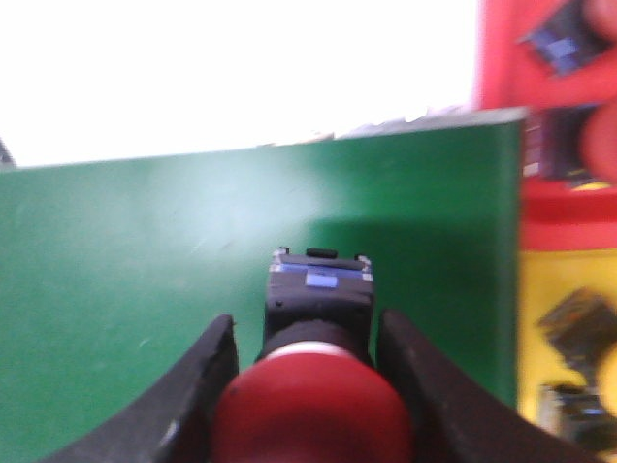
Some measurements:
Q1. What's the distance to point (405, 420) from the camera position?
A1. Estimated at 86 millimeters.

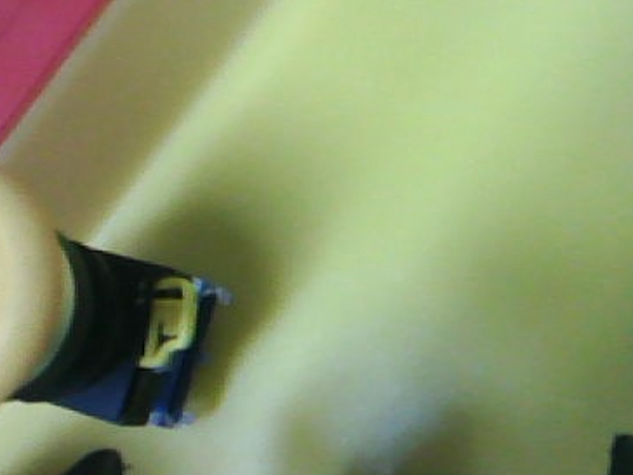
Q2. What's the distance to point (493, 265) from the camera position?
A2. Estimated at 179 millimeters.

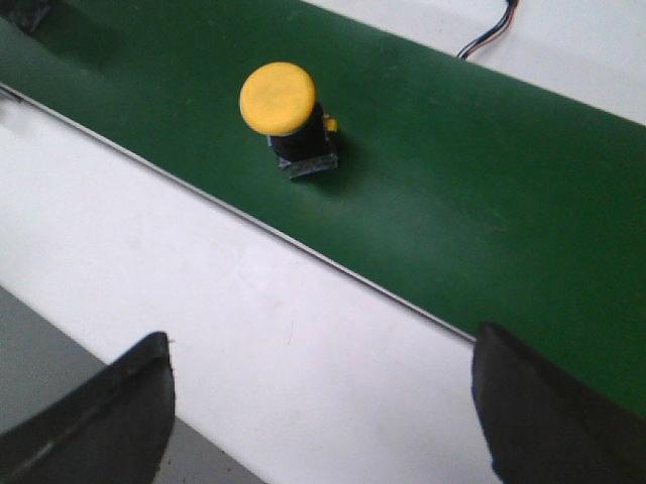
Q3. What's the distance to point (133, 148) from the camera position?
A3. Estimated at 338 millimeters.

